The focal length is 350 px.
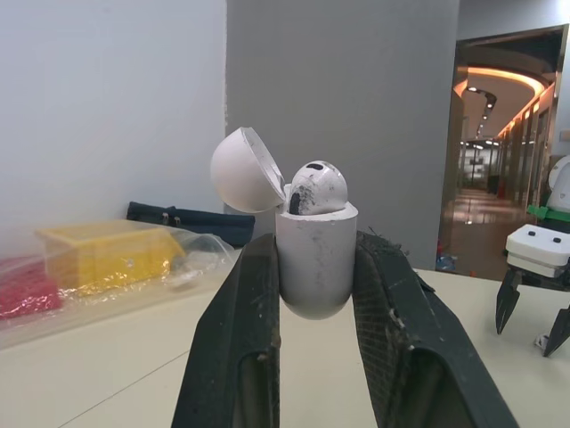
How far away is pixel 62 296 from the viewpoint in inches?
15.32

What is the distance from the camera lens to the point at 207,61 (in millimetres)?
877

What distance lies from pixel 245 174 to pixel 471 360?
58 mm

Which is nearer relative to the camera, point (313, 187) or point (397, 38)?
point (313, 187)

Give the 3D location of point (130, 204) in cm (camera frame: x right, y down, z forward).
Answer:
(-31.3, -2.1, 68.9)

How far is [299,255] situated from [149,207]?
638 millimetres

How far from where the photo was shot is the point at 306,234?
0.079 m

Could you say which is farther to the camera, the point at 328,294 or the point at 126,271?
the point at 126,271

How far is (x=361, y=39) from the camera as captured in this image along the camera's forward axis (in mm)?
819

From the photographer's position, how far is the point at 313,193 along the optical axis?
81mm

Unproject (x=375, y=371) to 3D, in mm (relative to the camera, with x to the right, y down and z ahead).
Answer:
(18, 32, 70)

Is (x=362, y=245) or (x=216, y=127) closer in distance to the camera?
(x=362, y=245)

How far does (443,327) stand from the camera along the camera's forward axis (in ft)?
0.202

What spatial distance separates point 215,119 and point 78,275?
1.940 feet

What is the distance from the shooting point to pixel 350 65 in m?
0.834

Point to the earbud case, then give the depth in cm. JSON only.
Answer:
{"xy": [316, 259], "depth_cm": 8.0}

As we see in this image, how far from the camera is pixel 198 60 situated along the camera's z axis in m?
0.848
